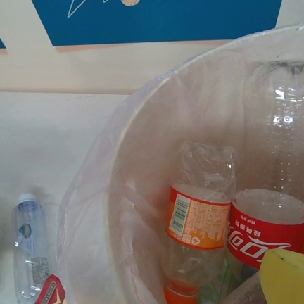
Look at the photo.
Input: How much more forward travel do the fingers need to be level with the orange-labelled bottle at pixel (198, 218)? Round it.
Output: 11 centimetres
Input: The red cola bottle at pixel (268, 236): still ahead of the fingertips after they advance 6.2 centimetres in the direction they face? Yes or no?
Output: yes
Input: is the red cola bottle at pixel (268, 236) more right than the gripper fingers
Yes or no?
Output: yes
Input: In which direction and by how much should the end effector translate sideways to align with the orange-labelled bottle at pixel (198, 218)? Round it.
Output: 6 centimetres to the right
